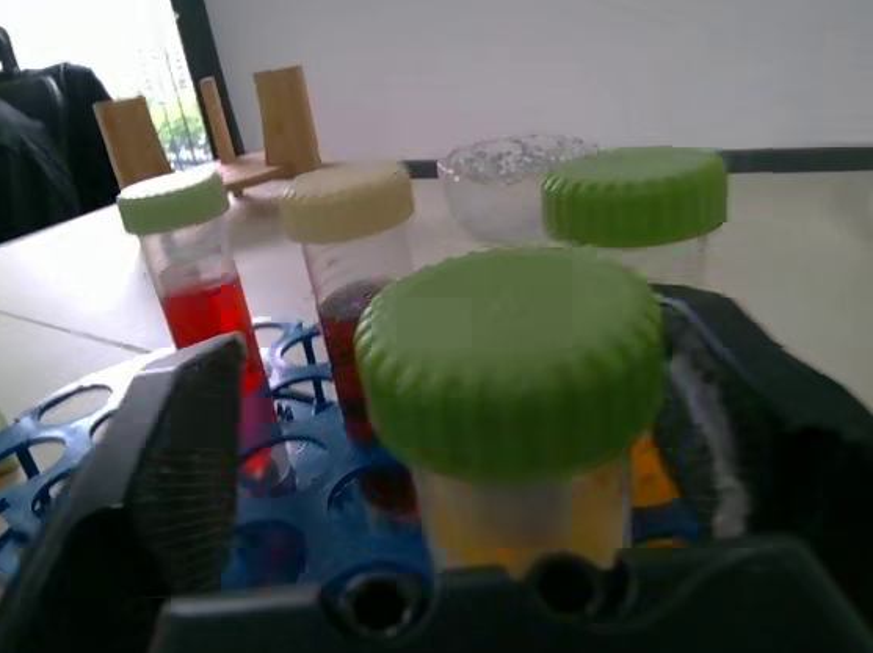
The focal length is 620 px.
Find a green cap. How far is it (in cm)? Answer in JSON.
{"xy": [513, 362], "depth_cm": 6.3}
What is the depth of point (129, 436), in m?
0.071
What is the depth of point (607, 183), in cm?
11.5
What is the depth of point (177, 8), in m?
1.024
